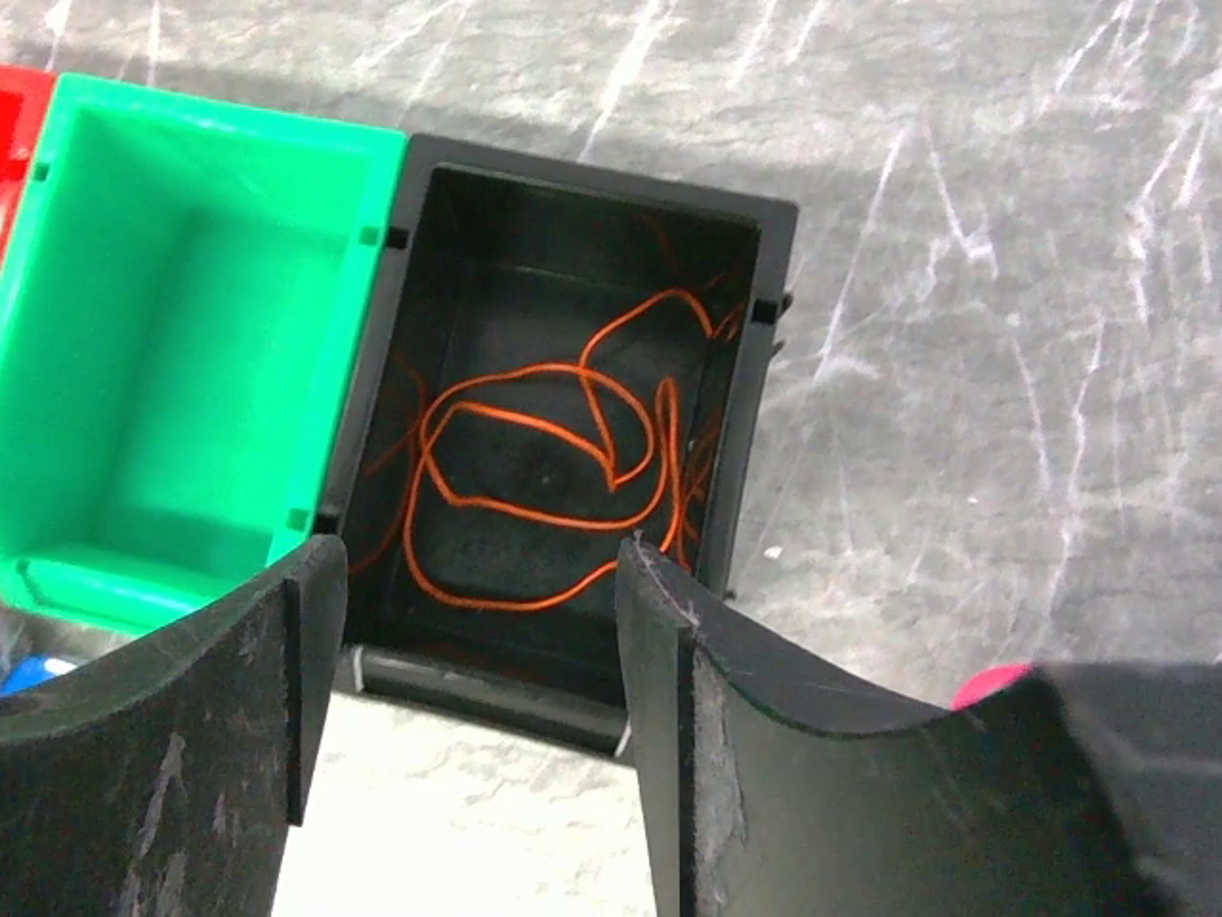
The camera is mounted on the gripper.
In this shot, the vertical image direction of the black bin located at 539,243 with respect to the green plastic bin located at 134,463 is up.
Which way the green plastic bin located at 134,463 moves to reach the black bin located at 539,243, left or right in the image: right.
